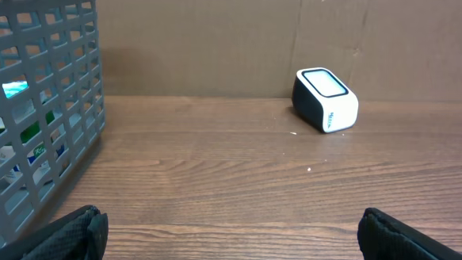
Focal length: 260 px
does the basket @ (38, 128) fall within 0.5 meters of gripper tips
yes
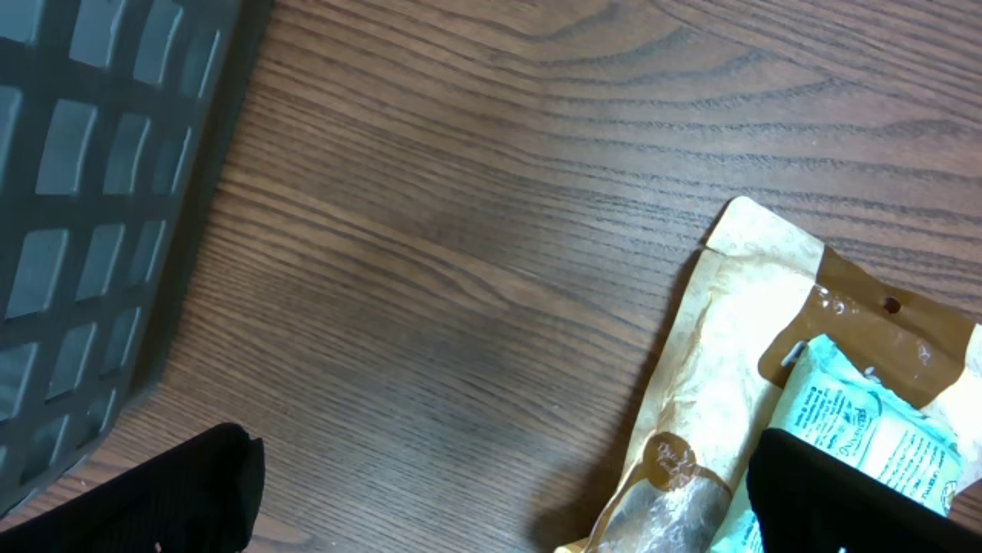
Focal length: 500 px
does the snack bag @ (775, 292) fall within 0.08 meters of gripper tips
no
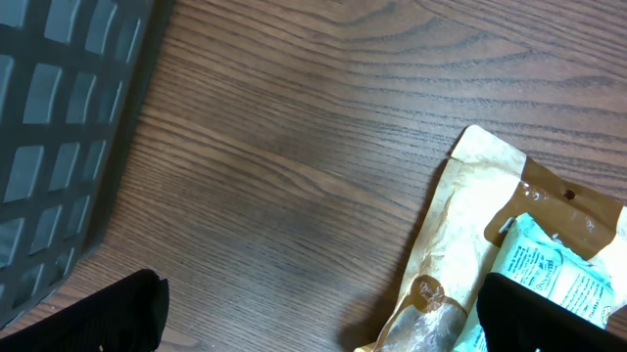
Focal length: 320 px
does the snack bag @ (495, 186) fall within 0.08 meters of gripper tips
no
